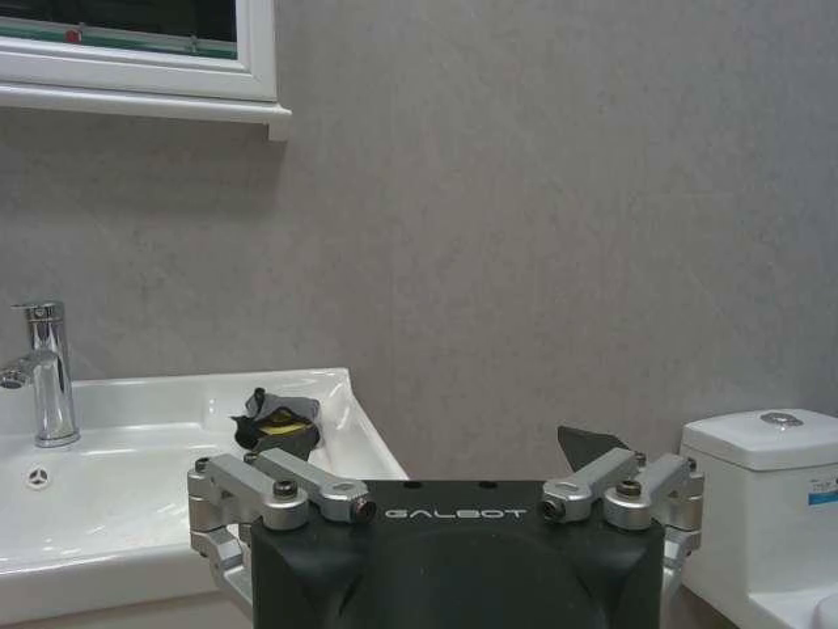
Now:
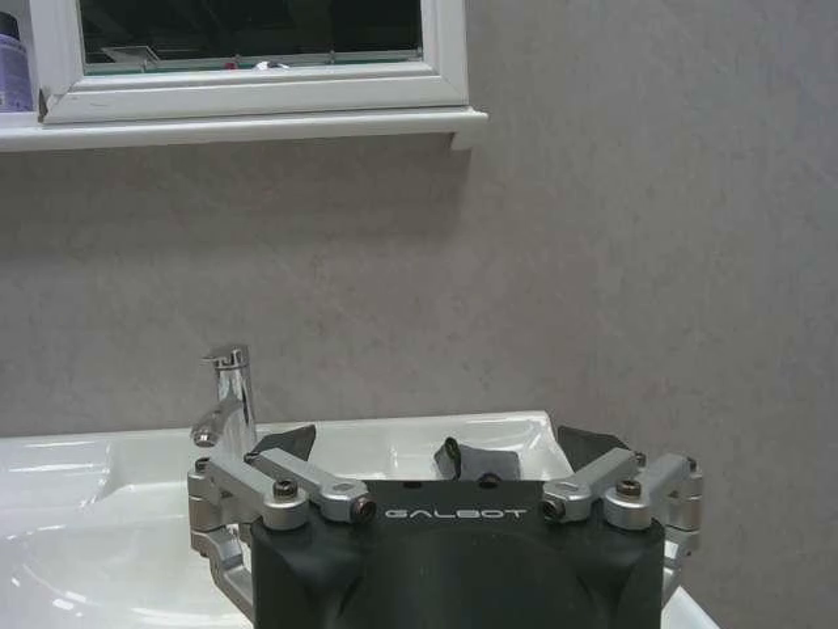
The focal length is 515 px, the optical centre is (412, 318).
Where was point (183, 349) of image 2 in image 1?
out of view
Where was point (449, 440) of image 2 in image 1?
[258, 390]
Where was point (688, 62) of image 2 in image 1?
[466, 89]
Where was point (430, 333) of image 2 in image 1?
[246, 299]
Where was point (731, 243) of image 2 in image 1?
[497, 235]
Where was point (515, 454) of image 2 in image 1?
[316, 401]
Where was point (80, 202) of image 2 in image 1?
out of view
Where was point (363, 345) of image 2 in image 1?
[183, 308]
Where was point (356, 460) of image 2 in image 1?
[174, 410]
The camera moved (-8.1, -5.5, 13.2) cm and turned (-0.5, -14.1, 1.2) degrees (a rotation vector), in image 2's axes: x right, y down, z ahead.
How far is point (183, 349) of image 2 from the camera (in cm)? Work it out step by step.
Same point in image 1: out of view, so can't triangulate
Depth by eye ≈ 70.6 cm
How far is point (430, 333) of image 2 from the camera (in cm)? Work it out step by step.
Same point in image 1: (246, 299)
Lens distortion: small
Corrected for the turn = (246, 299) rotated by (0.5, 14.1, -1.2) degrees = (378, 297)
Parallax in x = 378 - 430 = -52 px
Pixels from centre = 378 - 412 = -34 px
Depth = (focal length · move right - pixels from centre · move ahead) / parallax = (515 · (-8.1) - (-34) · 13.2) / (-52) = (-4171.5 - (-448.8)) / (-52) = -3722.7 / (-52) = 71.6 cm
